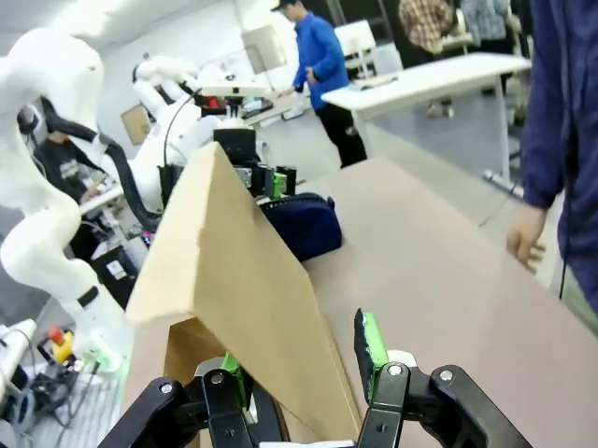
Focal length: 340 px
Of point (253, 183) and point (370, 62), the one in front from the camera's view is point (253, 183).
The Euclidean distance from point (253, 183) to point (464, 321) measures 11.5 in.
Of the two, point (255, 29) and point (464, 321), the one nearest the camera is point (464, 321).
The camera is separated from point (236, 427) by 3.5 in.
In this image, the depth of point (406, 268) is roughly 18.6 in.
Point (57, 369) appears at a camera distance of 27.0 in.
